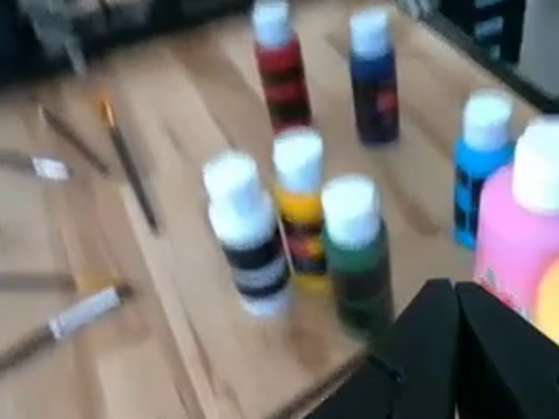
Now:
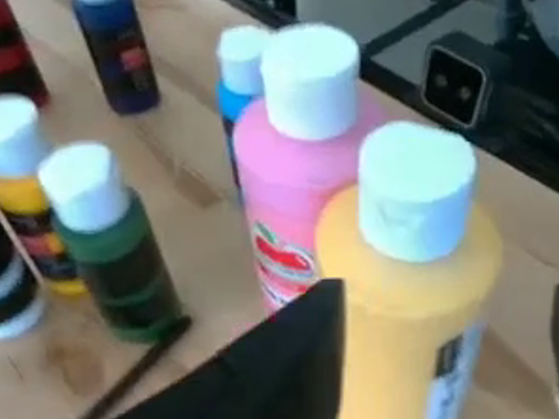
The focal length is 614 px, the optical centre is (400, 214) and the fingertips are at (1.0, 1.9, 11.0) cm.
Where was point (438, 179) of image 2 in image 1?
out of view
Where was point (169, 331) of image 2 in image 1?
[378, 334]
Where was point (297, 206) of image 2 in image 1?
[525, 263]
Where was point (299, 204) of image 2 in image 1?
[526, 262]
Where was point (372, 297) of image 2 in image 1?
out of view
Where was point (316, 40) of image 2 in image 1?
out of view
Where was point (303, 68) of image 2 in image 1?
[552, 157]
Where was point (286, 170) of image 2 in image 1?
[521, 233]
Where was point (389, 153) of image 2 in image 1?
out of view
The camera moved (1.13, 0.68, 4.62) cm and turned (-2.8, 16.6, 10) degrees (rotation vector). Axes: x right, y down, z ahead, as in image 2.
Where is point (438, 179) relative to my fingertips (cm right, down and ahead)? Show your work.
Match in image 1: out of view, so can't triangulate
Depth by eye ~ 13.9 cm
Right of the camera = (x - centre x) * depth / focal length = (438 - 400) * 13.9 / 614 = 0.9 cm
Down from the camera = (y - centre y) * depth / focal length = (179 - 214) * 13.9 / 614 = -0.8 cm
Offset = (right, down, depth) - fingertips = (0.9, -0.8, 13.9) - (1.0, 1.9, 11.0) = (-0.1, -2.7, 2.9) cm
Would closing now pinch that exact spot? no
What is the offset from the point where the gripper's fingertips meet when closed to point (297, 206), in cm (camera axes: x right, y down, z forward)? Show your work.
Match in image 1: (525, 263)
Lens distortion: small
Corrected for the turn = (525, 263) rotated by (2.8, -16.6, -10) degrees = (350, 226)
Parallax in x = 350 - 297 = 53 px
Pixels from centre = 350 - 400 = -50 px
Depth = (focal length * move right - pixels from centre * move ahead) / parallax = (614 * 1.13 - (-50) * 4.62) / 53 = (693.82 - (-231)) / 53 = 924.82 / 53 = 17.4 cm
Right of the camera = (x - centre x) * depth / focal length = (297 - 400) * 17.4 / 614 = -2.9 cm
Down from the camera = (y - centre y) * depth / focal length = (206 - 214) * 17.4 / 614 = -0.2 cm
Offset = (right, down, depth) - fingertips = (-2.9, -0.2, 17.4) - (1.0, 1.9, 11.0) = (-3.9, -2.1, 6.4) cm
Would closing now pinch that exact spot? no
